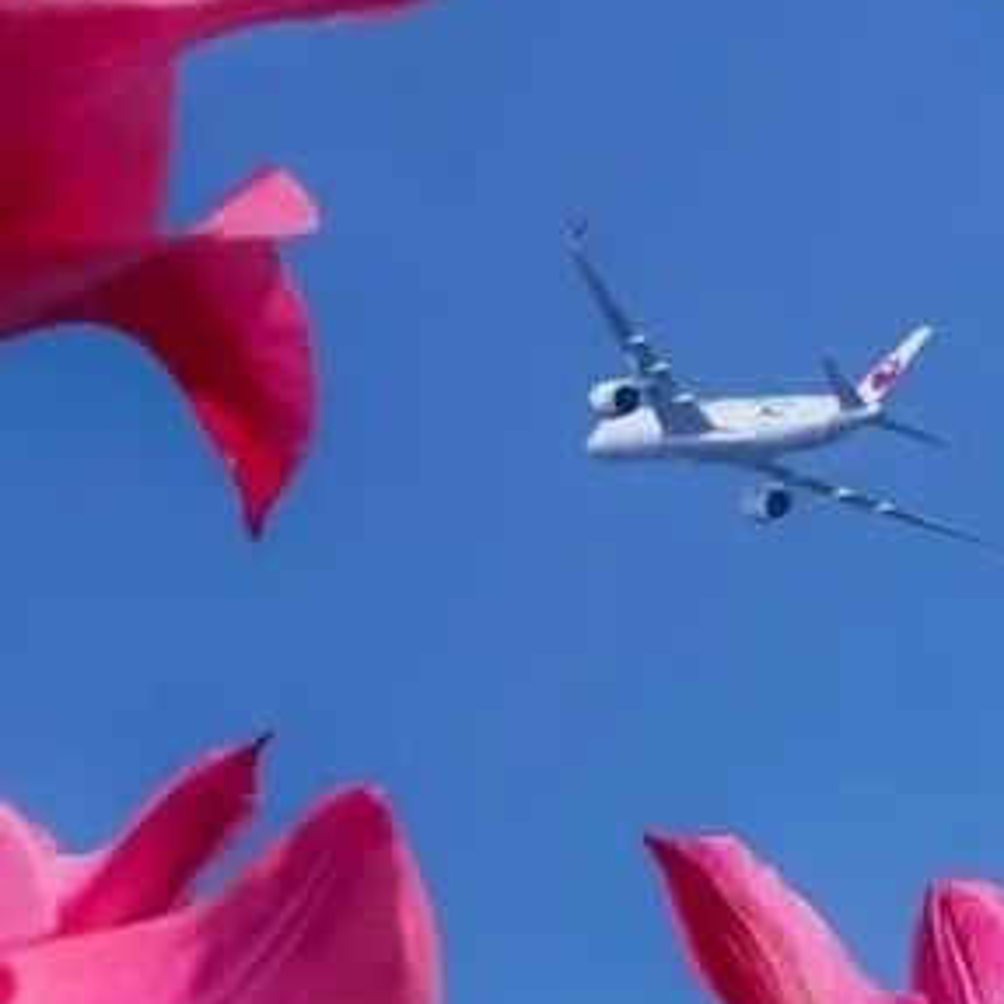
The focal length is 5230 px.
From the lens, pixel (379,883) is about 425 mm away.
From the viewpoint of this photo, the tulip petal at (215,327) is 407 mm away.
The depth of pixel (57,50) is 386 mm.
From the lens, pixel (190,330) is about 406 mm away.
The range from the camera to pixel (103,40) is 386 mm.
